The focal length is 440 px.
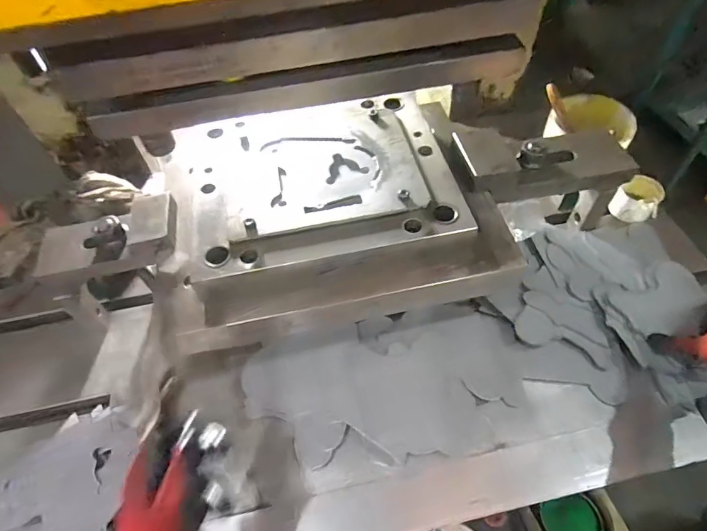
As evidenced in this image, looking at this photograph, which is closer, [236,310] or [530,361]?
[236,310]

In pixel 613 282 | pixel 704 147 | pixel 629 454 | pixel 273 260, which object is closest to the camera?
pixel 273 260

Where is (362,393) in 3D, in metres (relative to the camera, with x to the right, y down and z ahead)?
(0.011, 0.165, 0.561)

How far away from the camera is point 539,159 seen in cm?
60.6

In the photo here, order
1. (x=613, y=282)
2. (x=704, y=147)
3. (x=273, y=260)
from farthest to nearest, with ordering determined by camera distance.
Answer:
1. (x=704, y=147)
2. (x=613, y=282)
3. (x=273, y=260)

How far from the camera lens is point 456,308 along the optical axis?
62.7 cm

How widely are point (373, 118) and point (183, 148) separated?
27.1 centimetres

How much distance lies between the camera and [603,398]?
1.846 ft

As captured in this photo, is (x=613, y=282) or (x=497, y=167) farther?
(x=613, y=282)

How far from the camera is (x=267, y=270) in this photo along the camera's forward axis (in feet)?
1.59

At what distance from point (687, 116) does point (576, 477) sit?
7.389 feet

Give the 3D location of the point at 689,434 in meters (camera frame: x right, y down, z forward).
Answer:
(0.404, 0.204, 0.526)

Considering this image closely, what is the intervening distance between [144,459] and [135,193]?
53.7cm

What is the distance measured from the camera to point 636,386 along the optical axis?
56.7cm

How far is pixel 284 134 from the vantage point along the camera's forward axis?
1.967 feet

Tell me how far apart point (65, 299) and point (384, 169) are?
1.532ft

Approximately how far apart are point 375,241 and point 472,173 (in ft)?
0.58

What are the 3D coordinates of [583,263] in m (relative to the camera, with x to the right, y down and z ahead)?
(0.349, -0.003, 0.663)

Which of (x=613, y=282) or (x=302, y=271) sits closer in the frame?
(x=302, y=271)

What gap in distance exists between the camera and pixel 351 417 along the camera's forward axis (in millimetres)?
548

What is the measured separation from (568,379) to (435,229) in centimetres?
28.4

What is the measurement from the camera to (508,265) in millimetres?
521

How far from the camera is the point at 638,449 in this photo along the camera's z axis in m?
0.54
